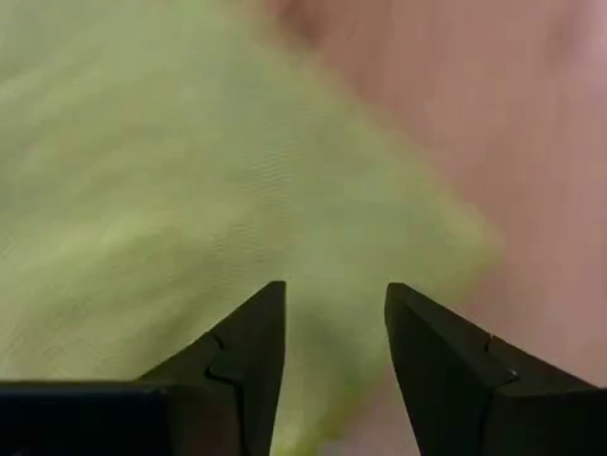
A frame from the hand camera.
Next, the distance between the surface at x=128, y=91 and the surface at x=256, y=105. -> 1.4in
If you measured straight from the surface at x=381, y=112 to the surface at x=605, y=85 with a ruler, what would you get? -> 3.8in
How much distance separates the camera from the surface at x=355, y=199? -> 5.0in
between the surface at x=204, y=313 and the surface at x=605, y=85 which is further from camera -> the surface at x=605, y=85
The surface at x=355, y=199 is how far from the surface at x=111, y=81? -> 3.1in
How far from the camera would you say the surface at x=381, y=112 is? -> 5.2in
